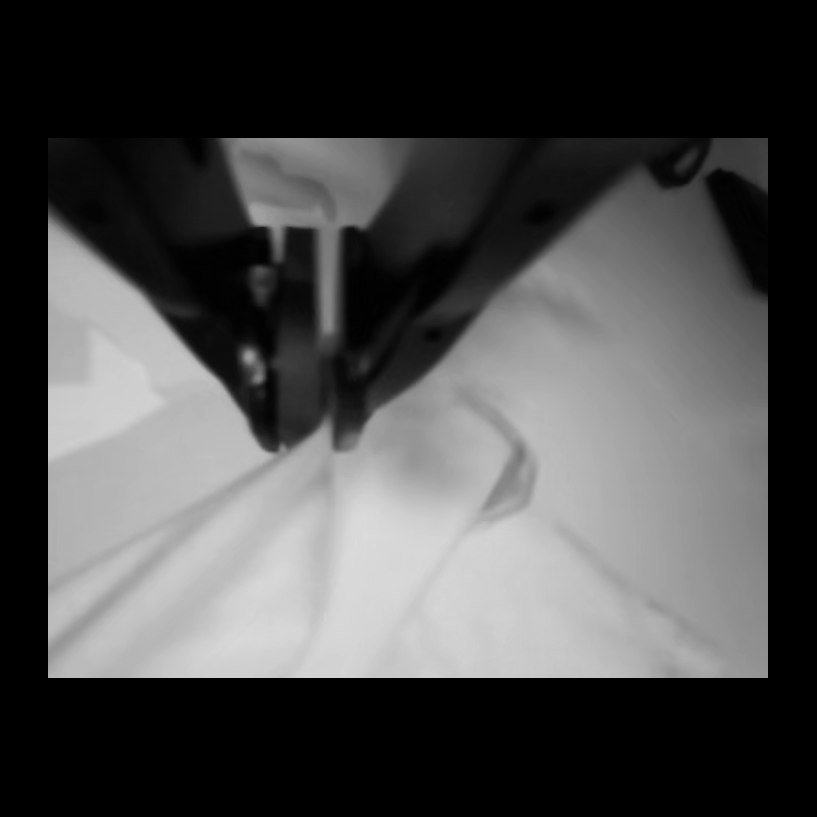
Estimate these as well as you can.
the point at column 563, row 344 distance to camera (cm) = 31.7
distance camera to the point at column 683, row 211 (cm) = 50.1
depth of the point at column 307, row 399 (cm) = 9.8
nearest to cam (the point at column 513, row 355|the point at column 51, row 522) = point at column 51, row 522
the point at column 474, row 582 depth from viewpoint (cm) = 22.5
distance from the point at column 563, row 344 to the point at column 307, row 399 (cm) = 24.6
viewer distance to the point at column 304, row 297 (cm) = 9.5
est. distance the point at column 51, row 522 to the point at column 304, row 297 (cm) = 11.4
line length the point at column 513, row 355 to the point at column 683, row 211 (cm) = 32.1
